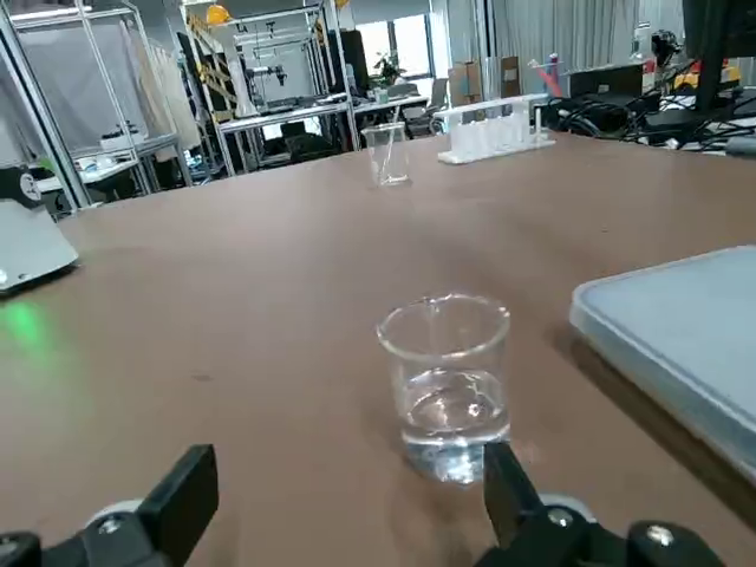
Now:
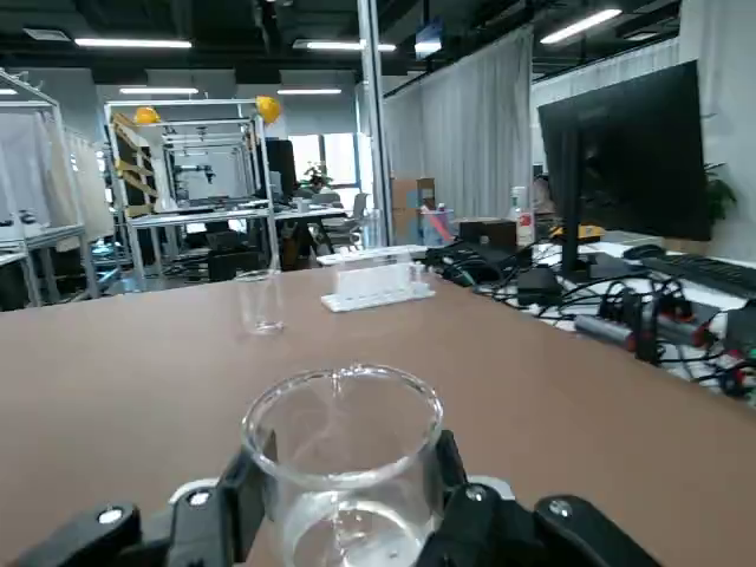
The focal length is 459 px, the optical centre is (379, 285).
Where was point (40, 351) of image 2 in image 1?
[196, 213]
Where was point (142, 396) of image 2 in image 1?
[303, 230]
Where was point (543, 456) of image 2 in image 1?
[720, 235]
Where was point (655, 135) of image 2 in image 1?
out of view
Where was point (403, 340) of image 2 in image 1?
[536, 177]
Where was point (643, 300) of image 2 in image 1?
out of view
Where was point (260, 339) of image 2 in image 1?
[389, 189]
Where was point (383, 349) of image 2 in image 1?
[517, 183]
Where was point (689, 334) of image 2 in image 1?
out of view
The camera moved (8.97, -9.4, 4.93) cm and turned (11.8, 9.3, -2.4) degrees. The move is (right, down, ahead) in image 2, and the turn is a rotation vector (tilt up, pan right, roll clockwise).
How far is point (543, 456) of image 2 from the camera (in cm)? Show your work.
In image 1: (720, 235)
Lens distortion: small
With the camera's turn undone = (720, 235) rotated by (-11.8, -9.3, 2.4) degrees = (616, 342)
Parallax in y = 342 - 456 = -114 px
Pixels from centre = 342 - 285 = 57 px
Depth = (focal length × move down - pixels from centre × move ahead) / parallax = (459 × (-9.4) - 57 × 4.93) / (-114) = (-4314.6 - 281.01) / (-114) = -4595.61 / (-114) = 40.3 cm
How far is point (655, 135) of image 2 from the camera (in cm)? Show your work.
In image 1: out of view, so can't triangulate
Depth ≈ 85.7 cm
